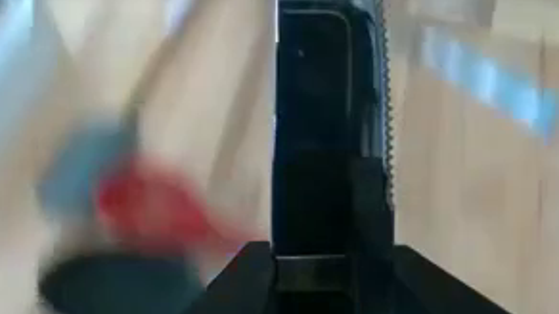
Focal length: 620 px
In camera coordinates, the surface at (410, 209) has a depth of 39.0 cm.
The surface at (362, 244) appears at a camera distance of 9.5 cm.
In camera coordinates, the surface at (496, 192) has a depth of 38.5 cm.
The depth of the thin metal knife at (316, 43) is 9.6 cm.
Along the viewing axis, the surface at (25, 146) lies beyond the surface at (477, 255) by 14.9 cm.
The z-distance from the camera to the surface at (536, 259) is 35.1 cm.
The z-distance from the camera to the surface at (20, 270) is 42.8 cm.
